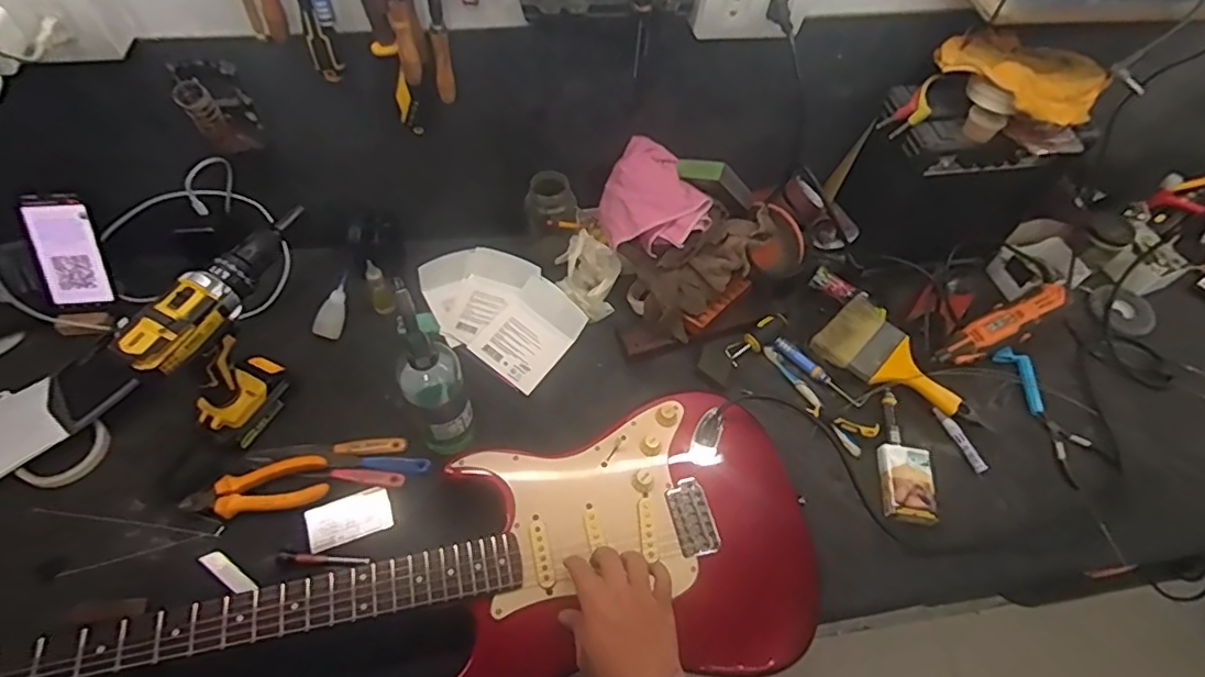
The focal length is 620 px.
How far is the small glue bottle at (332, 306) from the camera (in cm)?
80.9
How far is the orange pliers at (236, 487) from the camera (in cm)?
69.0
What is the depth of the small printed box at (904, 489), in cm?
74.7
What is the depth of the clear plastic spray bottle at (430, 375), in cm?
68.0
